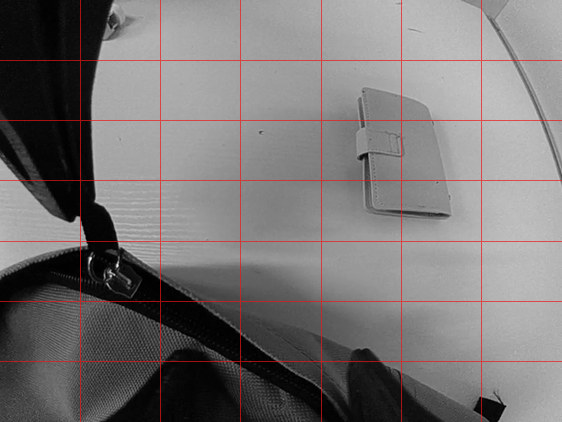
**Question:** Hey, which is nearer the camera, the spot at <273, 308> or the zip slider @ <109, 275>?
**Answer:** the zip slider @ <109, 275>

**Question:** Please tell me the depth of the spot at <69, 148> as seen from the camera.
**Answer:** approx. 2 inches

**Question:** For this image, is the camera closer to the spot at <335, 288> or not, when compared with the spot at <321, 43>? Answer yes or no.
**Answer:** yes

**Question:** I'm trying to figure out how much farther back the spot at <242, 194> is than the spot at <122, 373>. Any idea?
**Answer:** approx. 5 inches

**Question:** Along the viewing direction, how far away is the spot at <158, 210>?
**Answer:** approx. 8 inches

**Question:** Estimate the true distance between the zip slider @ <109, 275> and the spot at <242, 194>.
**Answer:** approx. 6 inches

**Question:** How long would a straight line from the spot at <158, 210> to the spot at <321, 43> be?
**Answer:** approx. 9 inches

